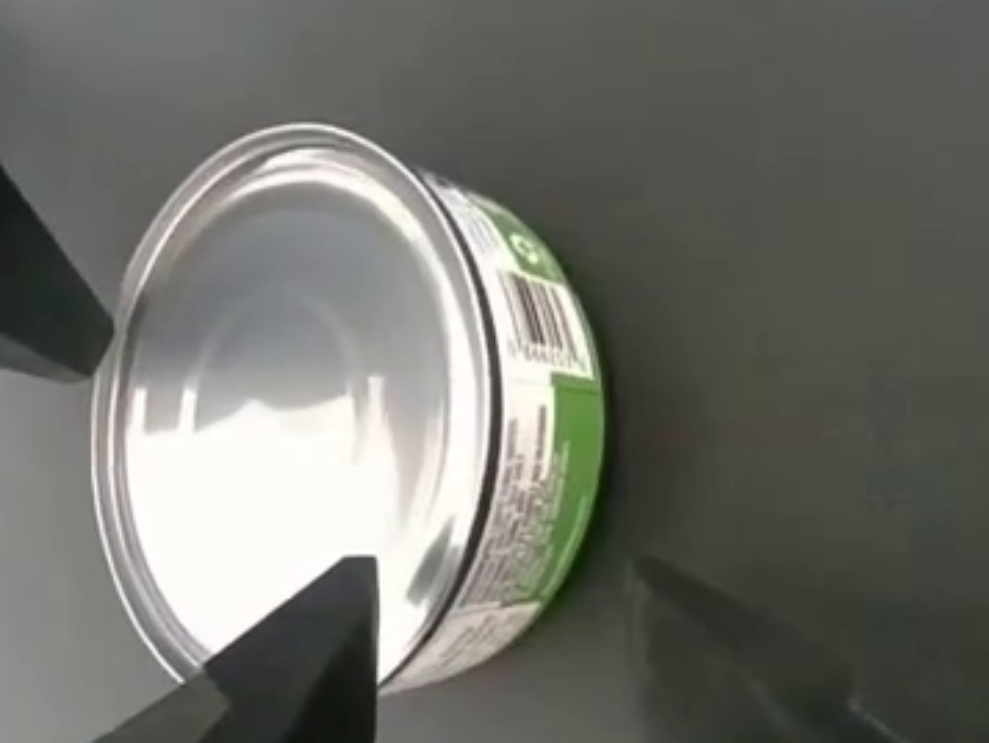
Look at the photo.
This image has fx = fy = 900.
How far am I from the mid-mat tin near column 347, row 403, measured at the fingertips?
3.5cm

